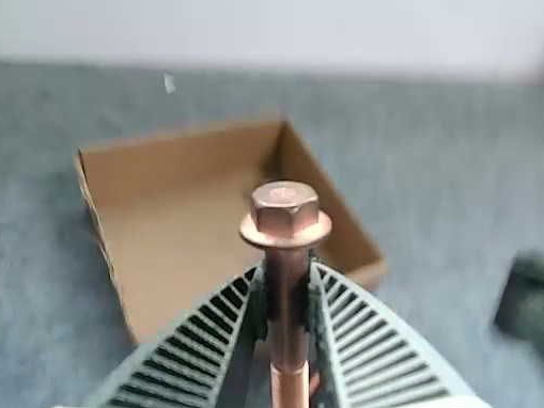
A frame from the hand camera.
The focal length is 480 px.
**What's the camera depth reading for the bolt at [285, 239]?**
10.3 centimeters, roughly.

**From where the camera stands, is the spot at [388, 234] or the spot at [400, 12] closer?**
It looks like the spot at [388, 234] is nearer.

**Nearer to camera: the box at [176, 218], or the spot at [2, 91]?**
It's the box at [176, 218].

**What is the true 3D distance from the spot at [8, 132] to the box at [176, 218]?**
My estimate is 15.2 centimeters.

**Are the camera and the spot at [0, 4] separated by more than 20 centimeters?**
Yes

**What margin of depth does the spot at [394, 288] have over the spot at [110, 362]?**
About 6.7 centimeters.

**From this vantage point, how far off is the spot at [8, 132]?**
38.3 centimeters, roughly.

